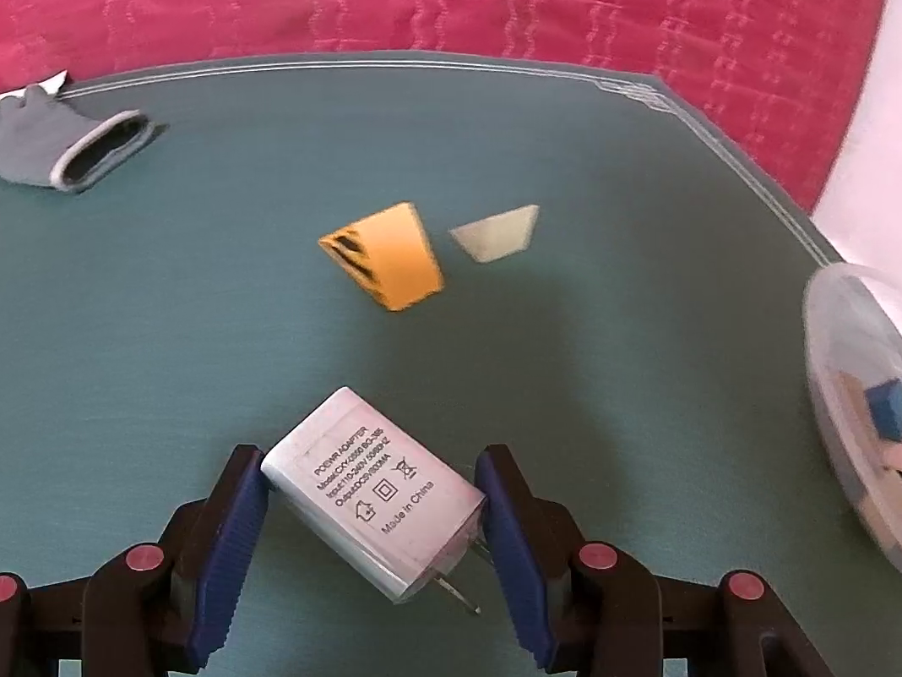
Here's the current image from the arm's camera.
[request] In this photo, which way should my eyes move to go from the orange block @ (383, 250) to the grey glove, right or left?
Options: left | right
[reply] left
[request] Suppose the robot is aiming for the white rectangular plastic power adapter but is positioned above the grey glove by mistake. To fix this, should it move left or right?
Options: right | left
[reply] right
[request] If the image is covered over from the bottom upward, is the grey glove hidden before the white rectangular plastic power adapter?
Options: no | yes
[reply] no
